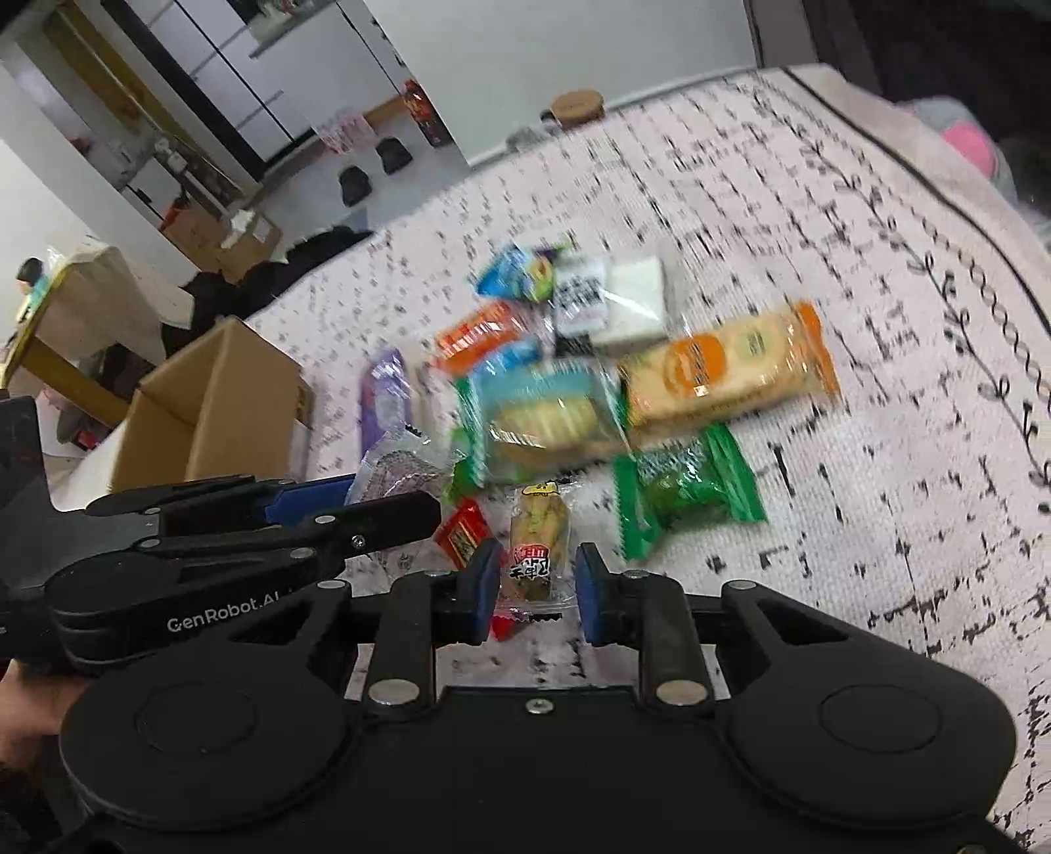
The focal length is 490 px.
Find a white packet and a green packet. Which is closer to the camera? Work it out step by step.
White packet: pixel (611, 303), depth ≈ 24.5 cm
Green packet: pixel (690, 493), depth ≈ 18.4 cm
Comparison: 18.4 < 24.5
Answer: green packet
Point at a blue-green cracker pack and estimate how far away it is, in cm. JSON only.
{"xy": [546, 414], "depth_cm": 21.7}
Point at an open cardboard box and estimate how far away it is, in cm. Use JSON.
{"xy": [211, 408], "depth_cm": 25.8}
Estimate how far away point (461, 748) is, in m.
0.047
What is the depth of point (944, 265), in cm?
18.0
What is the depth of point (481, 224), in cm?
35.8
